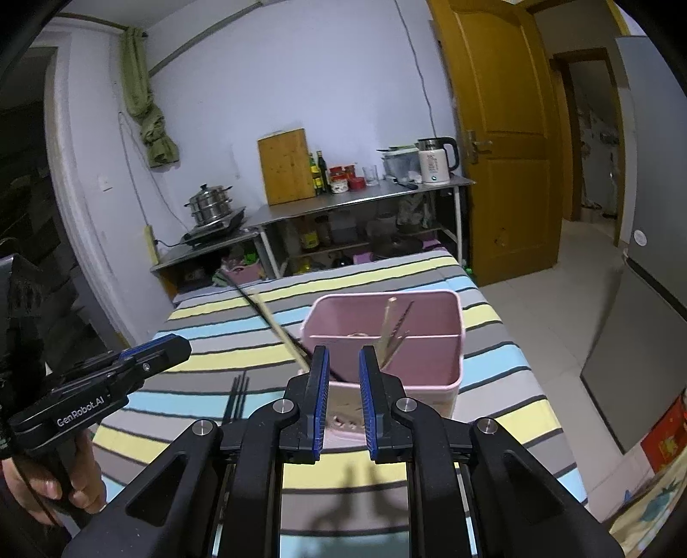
closest to lens, pixel (211, 191) or pixel (164, 374) ... Pixel (164, 374).
far object pixel (419, 286) vs pixel (321, 250) ... Pixel (321, 250).
pixel (321, 250) to pixel (137, 193) straight line ... 1.23 metres.
d(pixel (419, 286), pixel (340, 74)) ... 1.48 metres.
nearest pick (pixel (137, 193), pixel (517, 220)) ... Pixel (137, 193).
pixel (340, 74) z distance from camera ... 1.22 metres.
